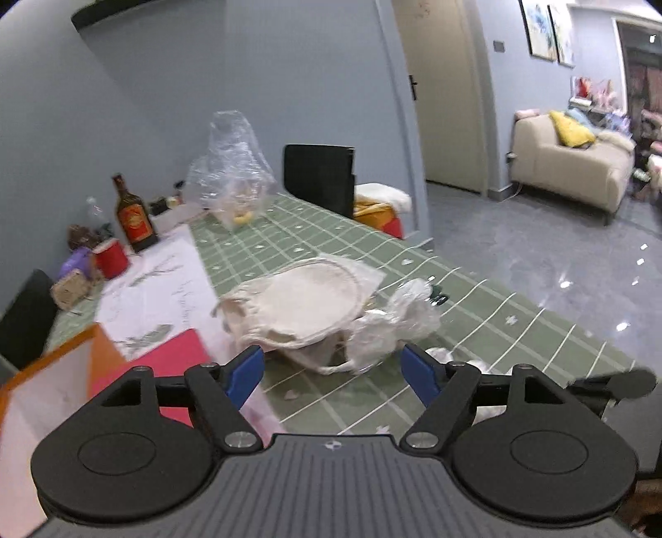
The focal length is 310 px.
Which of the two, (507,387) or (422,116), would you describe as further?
(422,116)

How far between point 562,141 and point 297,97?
2287 mm

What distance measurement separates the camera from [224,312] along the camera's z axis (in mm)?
333

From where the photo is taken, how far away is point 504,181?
212.5 centimetres

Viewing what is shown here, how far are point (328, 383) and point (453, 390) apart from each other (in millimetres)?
241

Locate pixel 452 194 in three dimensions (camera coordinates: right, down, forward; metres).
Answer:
(1.031, -0.694, 2.440)

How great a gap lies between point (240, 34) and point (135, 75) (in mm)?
408

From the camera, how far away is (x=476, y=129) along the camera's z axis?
2036 millimetres

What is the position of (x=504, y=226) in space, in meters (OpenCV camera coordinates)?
(1.171, -0.339, 1.856)

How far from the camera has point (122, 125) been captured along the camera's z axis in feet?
2.503

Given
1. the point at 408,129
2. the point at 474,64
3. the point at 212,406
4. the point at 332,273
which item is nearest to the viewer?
the point at 212,406

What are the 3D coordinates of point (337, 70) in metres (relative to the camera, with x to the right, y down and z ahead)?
(0.022, -0.858, 1.090)

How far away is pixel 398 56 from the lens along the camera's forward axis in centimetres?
119.1

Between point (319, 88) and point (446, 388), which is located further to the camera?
point (319, 88)

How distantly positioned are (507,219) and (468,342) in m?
2.021

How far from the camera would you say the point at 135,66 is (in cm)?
69.8

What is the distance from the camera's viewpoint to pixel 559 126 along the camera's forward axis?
6.067 ft

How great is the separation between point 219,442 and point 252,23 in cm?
127.8

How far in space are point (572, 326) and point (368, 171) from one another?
122.2cm

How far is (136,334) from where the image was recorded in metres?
0.455

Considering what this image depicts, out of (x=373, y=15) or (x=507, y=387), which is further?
(x=373, y=15)

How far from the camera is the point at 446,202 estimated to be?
233.6cm

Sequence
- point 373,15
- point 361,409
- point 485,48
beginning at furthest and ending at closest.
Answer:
point 485,48 > point 373,15 > point 361,409
